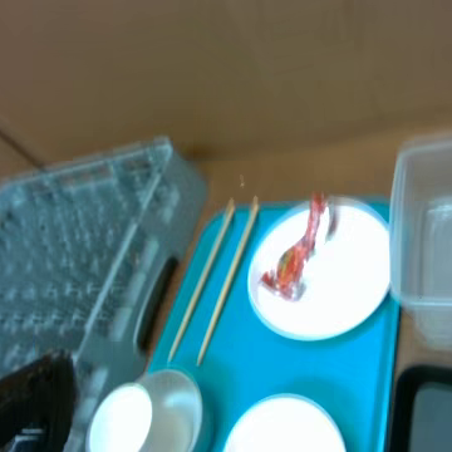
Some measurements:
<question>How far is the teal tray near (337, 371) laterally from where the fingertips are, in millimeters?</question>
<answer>right by 69</answer>
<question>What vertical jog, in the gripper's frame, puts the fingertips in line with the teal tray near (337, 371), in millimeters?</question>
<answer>down by 248</answer>
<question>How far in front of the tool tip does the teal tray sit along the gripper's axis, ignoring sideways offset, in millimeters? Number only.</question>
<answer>255</answer>
